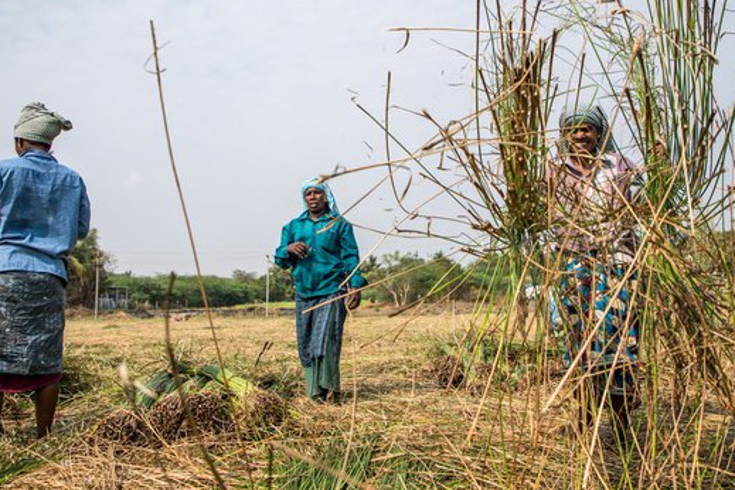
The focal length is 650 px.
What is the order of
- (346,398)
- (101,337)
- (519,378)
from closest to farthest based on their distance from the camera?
(519,378), (346,398), (101,337)

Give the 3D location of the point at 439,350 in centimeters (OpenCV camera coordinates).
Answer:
(70, 100, 637)

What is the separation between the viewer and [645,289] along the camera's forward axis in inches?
76.5

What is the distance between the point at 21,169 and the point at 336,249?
256 centimetres

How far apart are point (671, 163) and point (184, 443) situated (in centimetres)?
251

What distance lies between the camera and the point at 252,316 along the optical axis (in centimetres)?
2747

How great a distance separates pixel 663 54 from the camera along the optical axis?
71.9 inches

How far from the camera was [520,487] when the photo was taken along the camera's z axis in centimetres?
190

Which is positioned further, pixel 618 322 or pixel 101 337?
pixel 101 337

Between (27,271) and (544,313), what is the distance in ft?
9.14

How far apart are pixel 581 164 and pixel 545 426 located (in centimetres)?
80

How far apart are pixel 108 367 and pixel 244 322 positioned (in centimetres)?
1568

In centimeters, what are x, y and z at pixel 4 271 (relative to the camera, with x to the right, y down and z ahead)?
(-185, 12, 347)

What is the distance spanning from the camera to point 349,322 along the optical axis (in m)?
19.6

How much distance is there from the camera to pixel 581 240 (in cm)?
198

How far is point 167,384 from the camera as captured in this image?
3976mm

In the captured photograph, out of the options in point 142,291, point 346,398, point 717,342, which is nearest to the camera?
point 717,342

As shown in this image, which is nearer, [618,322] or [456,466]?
[618,322]

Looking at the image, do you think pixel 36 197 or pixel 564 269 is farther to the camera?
pixel 36 197

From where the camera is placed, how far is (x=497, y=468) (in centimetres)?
236

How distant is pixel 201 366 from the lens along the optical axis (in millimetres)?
4500

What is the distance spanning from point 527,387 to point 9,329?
2778mm

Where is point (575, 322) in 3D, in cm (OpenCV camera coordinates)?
(66, 24, 207)
